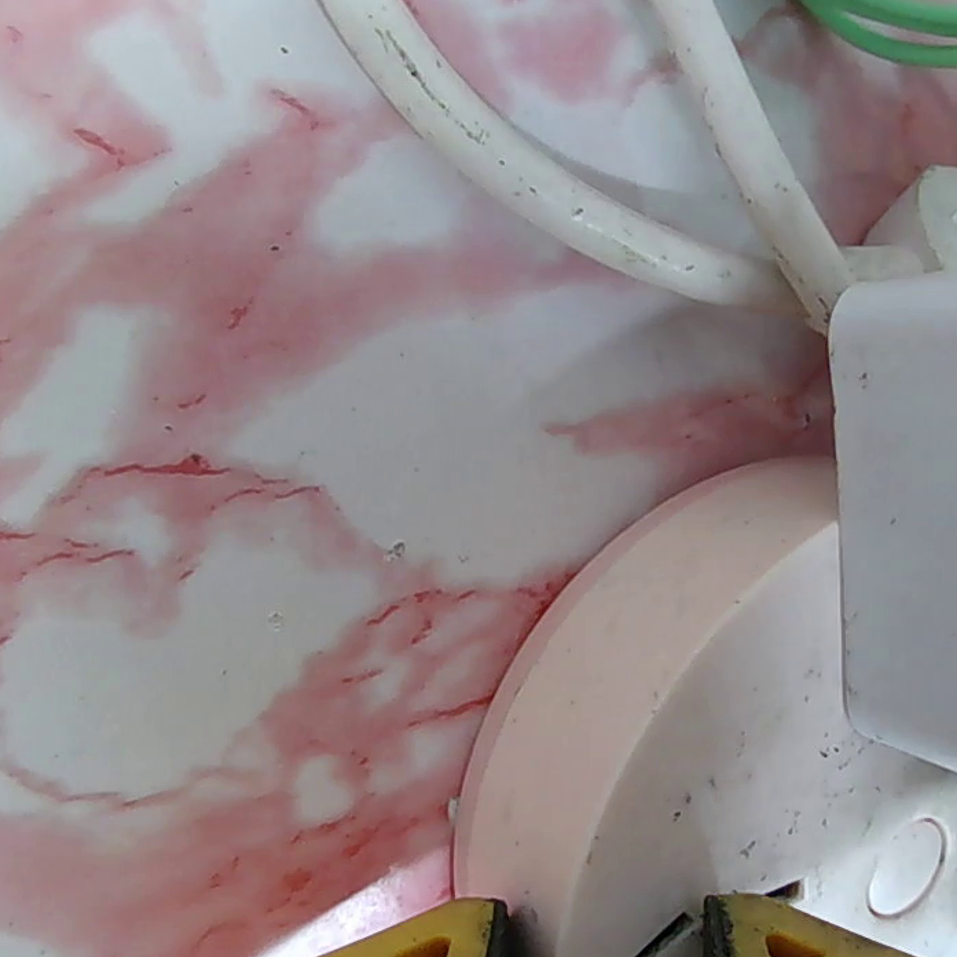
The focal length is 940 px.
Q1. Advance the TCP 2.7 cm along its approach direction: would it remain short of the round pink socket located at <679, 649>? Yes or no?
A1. no

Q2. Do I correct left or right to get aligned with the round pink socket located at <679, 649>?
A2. right

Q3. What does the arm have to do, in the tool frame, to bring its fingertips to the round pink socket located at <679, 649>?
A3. right: 1.4 cm, up: 2.6 cm, forward: 1.1 cm

